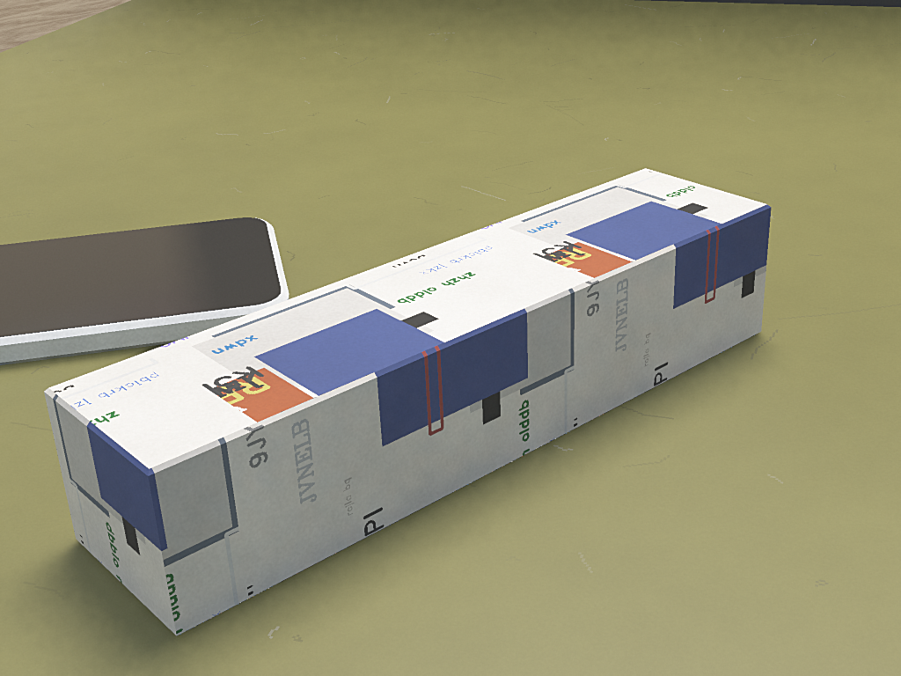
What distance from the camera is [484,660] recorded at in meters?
0.225

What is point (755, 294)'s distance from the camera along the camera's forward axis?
0.327 m

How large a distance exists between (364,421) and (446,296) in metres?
0.042

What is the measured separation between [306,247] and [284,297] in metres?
0.054

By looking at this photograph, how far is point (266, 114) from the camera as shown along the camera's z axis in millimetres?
538

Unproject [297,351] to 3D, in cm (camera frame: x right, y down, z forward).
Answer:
(-3.1, 0.3, 25.5)

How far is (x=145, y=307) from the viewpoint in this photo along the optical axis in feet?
1.137

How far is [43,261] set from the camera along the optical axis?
1.244 feet

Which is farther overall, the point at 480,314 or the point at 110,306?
the point at 110,306

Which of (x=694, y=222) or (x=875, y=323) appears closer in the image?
(x=694, y=222)

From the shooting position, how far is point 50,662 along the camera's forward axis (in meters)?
0.229

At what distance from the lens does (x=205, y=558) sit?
0.232 metres

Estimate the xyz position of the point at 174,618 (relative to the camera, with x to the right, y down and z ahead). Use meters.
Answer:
(-0.051, 0.052, 0.231)

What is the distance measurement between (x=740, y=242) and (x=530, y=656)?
13.4 cm

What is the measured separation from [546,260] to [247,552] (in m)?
0.101

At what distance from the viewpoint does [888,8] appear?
0.669m

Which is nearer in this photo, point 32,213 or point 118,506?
point 118,506
